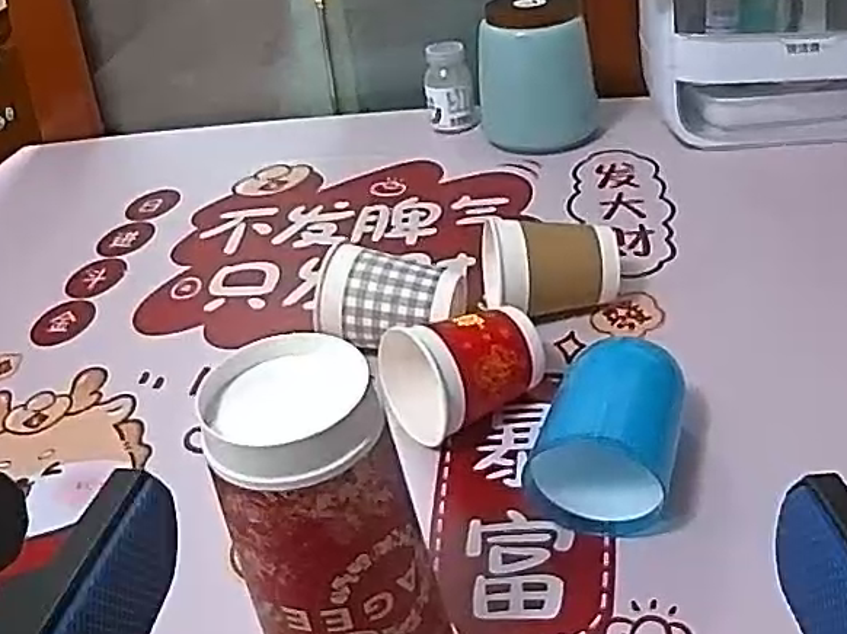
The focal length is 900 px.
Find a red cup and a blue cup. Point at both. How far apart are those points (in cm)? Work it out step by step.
Red cup: at (456, 371), depth ≈ 49.4 cm
Blue cup: at (601, 455), depth ≈ 43.5 cm
Gap in the image plane ≈ 8.2 cm
Depth gap = 49.4 - 43.5 = 5.9 cm
Total distance = √(gap in the image plane² + depth gap²) = √(8.2² + 5.9²) = 10.1 cm
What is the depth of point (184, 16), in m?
1.020
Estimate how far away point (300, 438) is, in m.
0.281
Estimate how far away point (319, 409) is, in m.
0.293
